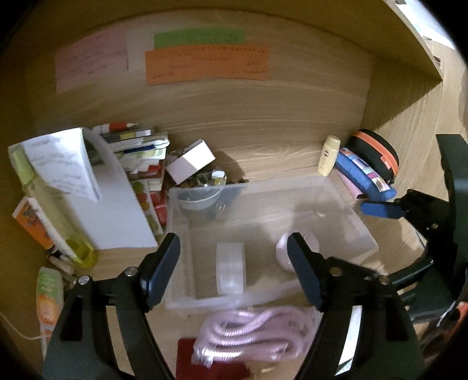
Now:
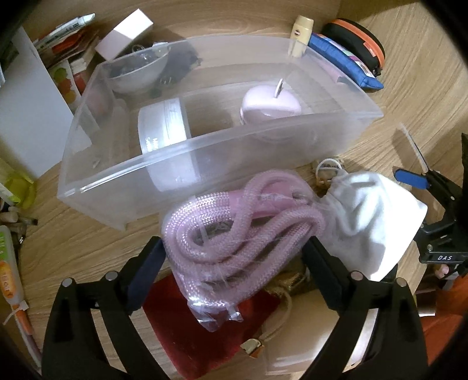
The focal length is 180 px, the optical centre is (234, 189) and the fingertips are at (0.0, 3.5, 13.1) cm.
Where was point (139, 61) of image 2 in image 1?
[204, 192]
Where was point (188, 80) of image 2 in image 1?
[237, 206]
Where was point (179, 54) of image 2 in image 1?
[232, 187]
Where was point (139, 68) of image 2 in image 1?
[203, 199]
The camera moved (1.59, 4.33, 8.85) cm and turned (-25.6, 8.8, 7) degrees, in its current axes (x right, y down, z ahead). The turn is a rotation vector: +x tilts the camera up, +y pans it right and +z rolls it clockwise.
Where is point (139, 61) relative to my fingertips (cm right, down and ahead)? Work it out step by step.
In image 1: (204, 192)
Lens distortion: too large to triangulate
Estimated depth ~ 13.9 cm
Right of the camera ~ -10.4 cm
Down from the camera ~ -14.1 cm
Offset = (right, down, depth) - fingertips = (-10.4, -14.1, 13.9) - (0.0, 3.5, 13.1) = (-10.4, -17.6, 0.8) cm
Would closing now pinch that exact spot? no
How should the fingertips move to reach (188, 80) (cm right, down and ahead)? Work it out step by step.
In image 1: (237, 206)
Lens distortion: too large to triangulate
Estimated depth ~ 19.5 cm
Right of the camera ~ -5.9 cm
Down from the camera ~ -14.1 cm
Offset = (right, down, depth) - fingertips = (-5.9, -14.1, 19.5) - (0.0, 3.5, 13.1) = (-5.9, -17.6, 6.4) cm
Would closing now pinch that exact spot? no
